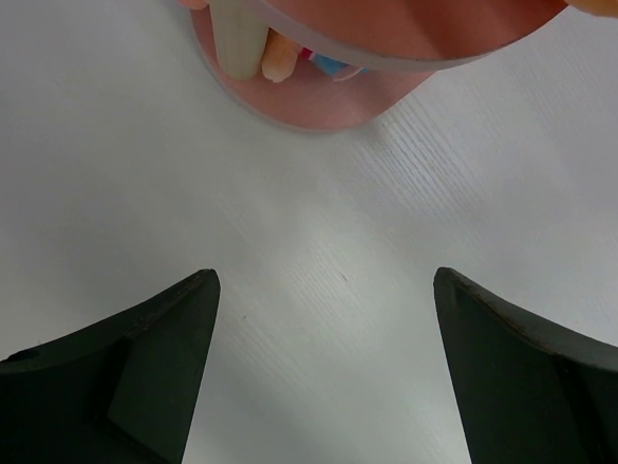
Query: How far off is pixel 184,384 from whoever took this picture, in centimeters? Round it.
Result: 12 cm
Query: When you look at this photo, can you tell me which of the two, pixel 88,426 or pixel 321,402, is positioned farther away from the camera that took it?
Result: Pixel 321,402
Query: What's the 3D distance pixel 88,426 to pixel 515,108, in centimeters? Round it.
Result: 38 cm
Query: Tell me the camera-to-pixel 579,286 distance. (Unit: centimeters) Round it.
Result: 38 cm
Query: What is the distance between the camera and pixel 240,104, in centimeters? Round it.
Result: 31 cm
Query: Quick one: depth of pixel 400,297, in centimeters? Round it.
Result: 35 cm
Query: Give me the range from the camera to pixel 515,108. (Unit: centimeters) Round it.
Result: 35 cm
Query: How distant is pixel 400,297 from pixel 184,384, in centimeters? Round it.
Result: 26 cm
